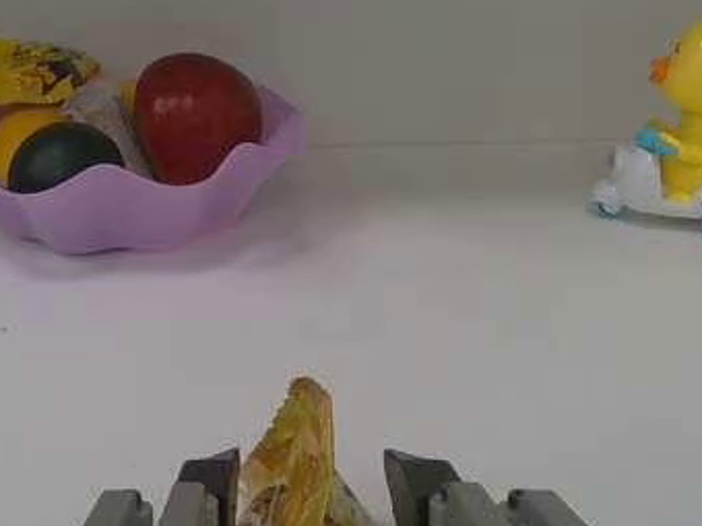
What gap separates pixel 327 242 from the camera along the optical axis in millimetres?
442

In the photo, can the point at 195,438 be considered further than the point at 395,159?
No

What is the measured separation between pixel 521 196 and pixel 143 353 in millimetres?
282

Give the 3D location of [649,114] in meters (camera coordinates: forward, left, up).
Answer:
(0.648, -0.228, 0.114)

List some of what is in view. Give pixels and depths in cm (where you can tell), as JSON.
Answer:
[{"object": "yellow duck toy", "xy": [698, 124], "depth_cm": 45.9}, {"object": "small yellow snack packet", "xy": [298, 483]}]

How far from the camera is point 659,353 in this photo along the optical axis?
1.149 ft

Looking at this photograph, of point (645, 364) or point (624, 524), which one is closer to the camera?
point (624, 524)

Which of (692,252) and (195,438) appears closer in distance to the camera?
(195,438)

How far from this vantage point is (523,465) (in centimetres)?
27.8

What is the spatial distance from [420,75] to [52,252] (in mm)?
304

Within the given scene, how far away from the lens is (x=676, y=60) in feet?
1.480

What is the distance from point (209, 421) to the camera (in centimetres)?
28.9

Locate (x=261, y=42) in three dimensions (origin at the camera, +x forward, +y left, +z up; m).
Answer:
(0.559, 0.063, 0.152)

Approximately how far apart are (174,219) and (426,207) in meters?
0.163

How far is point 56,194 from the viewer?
0.362 m

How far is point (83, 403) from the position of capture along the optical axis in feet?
0.969

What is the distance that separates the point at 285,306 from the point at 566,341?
0.125 m

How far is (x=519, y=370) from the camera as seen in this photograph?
1.095 ft
